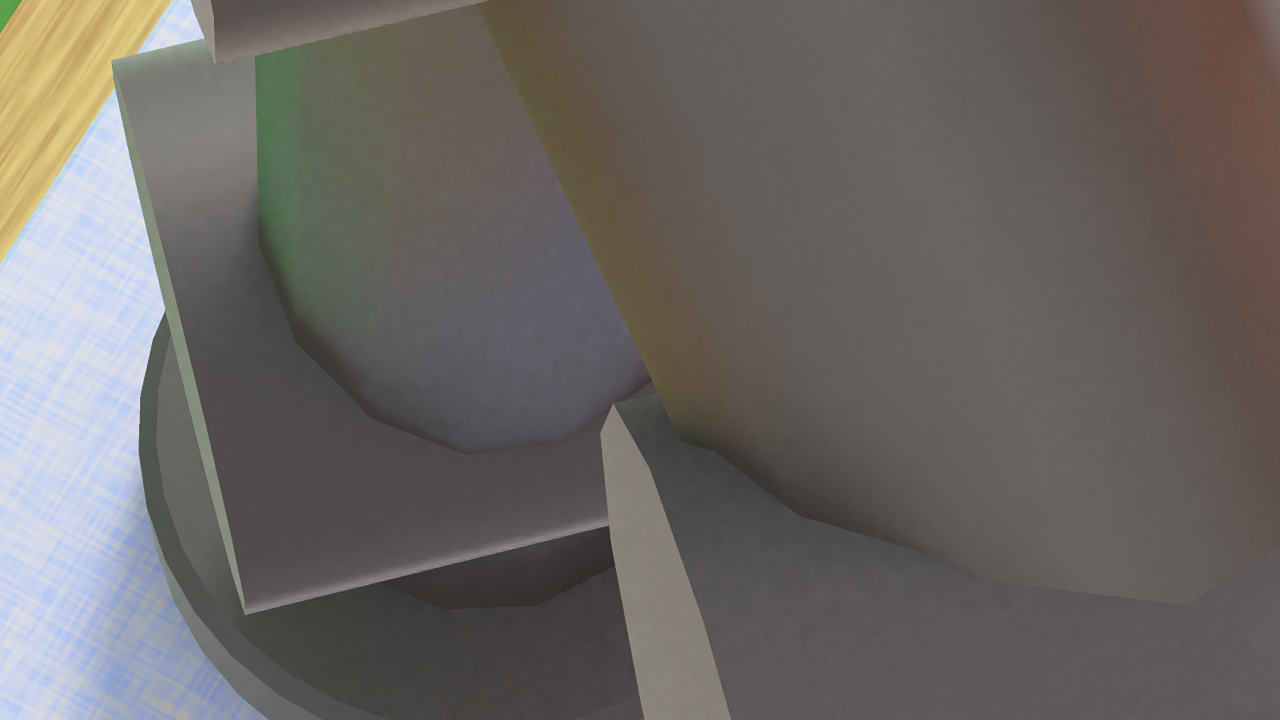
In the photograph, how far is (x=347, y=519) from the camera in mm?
1045

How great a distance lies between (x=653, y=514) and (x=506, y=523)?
1.444 ft

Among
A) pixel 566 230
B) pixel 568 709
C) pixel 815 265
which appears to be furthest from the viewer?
pixel 568 709

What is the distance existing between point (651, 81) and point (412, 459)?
17.99 inches

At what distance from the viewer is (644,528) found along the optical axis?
25.00 inches

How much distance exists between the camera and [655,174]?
59.2cm

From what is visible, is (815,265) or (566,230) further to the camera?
(566,230)

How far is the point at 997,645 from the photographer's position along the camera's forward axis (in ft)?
1.952

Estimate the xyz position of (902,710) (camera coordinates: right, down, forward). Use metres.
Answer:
(0.028, 0.037, 0.592)

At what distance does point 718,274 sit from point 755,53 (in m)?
0.028

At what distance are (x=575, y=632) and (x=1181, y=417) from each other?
562 mm

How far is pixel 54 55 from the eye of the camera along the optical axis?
2.160m

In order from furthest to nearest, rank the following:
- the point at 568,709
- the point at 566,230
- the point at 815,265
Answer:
the point at 568,709
the point at 566,230
the point at 815,265

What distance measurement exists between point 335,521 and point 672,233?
1.494 ft

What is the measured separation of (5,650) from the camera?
1.182m

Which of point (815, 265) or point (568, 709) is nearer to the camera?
point (815, 265)

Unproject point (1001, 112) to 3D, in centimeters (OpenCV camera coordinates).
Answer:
(3.7, -2.6, 58.0)

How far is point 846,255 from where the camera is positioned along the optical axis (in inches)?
23.06

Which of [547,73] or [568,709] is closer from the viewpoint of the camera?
[547,73]

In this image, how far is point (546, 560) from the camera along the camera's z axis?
1.126 meters

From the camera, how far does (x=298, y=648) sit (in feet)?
3.761

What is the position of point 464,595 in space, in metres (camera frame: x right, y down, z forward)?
(-0.036, 0.048, 1.141)

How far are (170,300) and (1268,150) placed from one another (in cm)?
49.4
